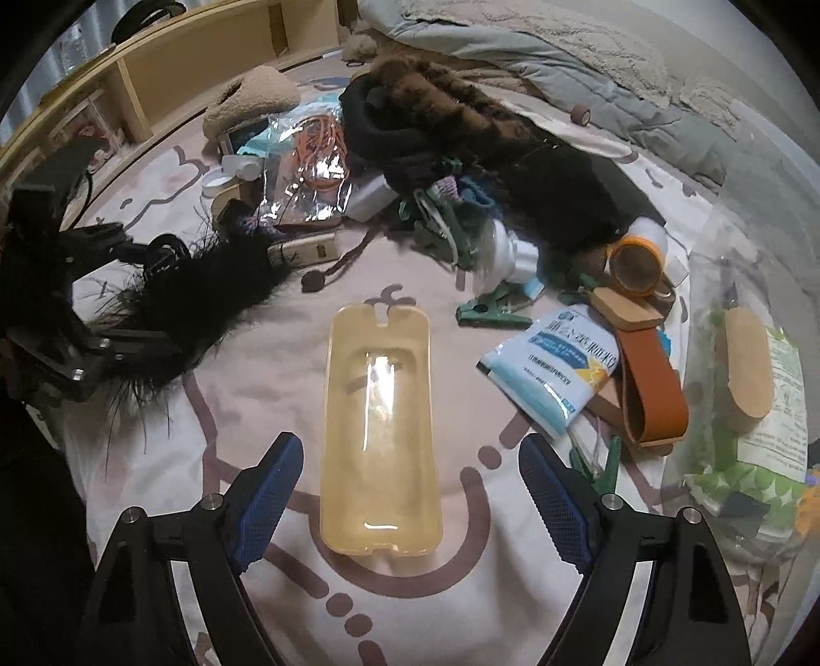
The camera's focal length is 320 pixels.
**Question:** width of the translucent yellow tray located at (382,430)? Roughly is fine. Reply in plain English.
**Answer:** Approximately 6 centimetres.

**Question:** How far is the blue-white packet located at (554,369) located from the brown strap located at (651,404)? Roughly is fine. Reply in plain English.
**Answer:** approx 6 centimetres

